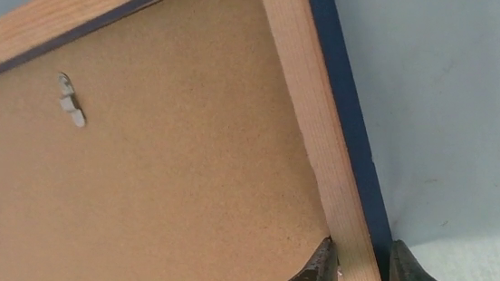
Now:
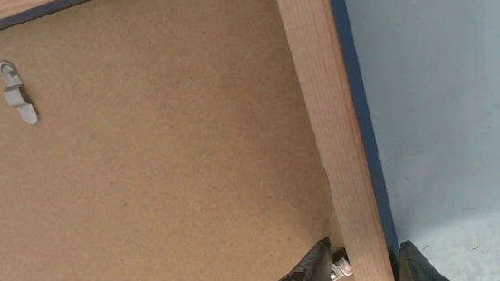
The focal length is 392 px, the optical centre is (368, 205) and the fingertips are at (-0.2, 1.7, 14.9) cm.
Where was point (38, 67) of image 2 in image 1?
[85, 78]
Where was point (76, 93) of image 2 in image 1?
[113, 100]
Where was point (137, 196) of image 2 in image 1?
[160, 192]
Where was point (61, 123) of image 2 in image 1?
[102, 126]
